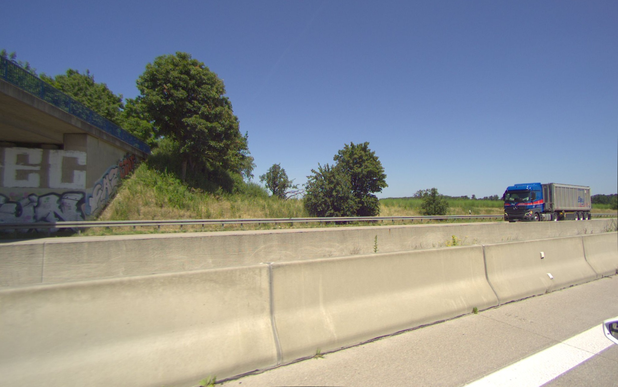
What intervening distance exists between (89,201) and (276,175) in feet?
155

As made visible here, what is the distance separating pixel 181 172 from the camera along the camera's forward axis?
94.8 feet

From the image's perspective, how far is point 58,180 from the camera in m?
19.7

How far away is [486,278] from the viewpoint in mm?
4759

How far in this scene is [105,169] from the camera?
920 inches

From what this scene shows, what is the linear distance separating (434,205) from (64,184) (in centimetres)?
3863

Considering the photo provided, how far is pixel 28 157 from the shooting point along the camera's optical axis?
19034 mm

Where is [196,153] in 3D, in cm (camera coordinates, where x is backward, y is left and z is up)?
(-3025, 1097, 386)

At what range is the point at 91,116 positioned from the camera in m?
20.9

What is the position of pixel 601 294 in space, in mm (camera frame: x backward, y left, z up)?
(-5064, -4632, -1512)

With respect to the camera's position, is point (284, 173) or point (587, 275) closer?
point (587, 275)

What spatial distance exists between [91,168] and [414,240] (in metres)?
22.4

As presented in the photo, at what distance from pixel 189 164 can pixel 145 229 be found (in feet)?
44.0

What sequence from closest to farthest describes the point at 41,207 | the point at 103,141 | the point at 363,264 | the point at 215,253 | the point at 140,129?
the point at 363,264, the point at 215,253, the point at 41,207, the point at 103,141, the point at 140,129

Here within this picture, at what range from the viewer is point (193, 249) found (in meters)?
4.80

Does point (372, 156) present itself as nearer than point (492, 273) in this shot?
No

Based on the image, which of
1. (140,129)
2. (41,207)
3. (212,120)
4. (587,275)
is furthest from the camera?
(140,129)

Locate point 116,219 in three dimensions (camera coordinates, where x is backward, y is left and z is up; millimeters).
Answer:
(-18558, 11417, -1304)

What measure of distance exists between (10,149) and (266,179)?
173ft

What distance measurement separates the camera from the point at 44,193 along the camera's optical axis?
19.4 metres

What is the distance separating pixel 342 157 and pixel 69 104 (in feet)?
82.6

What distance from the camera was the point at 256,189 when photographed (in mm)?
35273
